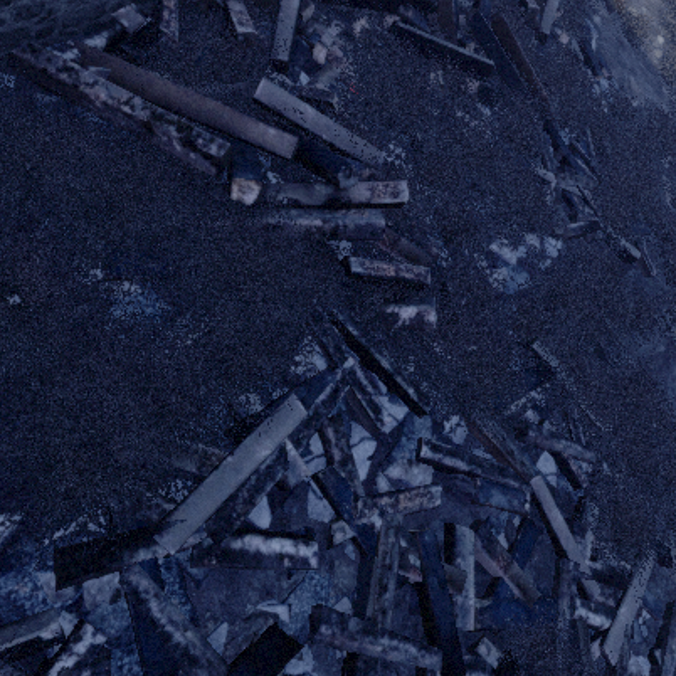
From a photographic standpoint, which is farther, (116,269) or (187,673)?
(116,269)

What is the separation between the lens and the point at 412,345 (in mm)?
5166

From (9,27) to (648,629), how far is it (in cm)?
820

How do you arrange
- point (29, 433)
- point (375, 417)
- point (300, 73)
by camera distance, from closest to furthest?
point (29, 433), point (375, 417), point (300, 73)

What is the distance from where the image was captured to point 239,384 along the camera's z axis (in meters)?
4.16

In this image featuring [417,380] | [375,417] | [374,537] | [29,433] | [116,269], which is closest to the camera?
[29,433]

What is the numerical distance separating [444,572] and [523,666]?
1136 millimetres

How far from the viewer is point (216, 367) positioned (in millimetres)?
4271

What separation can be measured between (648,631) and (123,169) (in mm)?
6974

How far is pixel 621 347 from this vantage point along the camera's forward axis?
712 cm

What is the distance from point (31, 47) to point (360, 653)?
527cm

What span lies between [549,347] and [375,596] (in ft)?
11.0

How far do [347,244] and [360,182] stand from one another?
0.64m

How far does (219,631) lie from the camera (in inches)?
150

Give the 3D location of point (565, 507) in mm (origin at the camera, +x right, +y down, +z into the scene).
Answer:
(2505, 1836, 5808)

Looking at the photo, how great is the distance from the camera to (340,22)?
21.2 ft

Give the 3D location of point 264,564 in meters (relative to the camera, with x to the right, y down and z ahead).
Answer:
(-0.50, 1.59, 3.94)

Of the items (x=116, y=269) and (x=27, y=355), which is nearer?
(x=27, y=355)

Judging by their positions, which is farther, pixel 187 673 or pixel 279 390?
pixel 279 390

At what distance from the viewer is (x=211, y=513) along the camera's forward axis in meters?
3.86

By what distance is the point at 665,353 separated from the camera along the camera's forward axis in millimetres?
7960

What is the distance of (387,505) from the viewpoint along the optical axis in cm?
457

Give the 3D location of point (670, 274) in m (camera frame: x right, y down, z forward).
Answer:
(5.43, -1.03, 8.36)
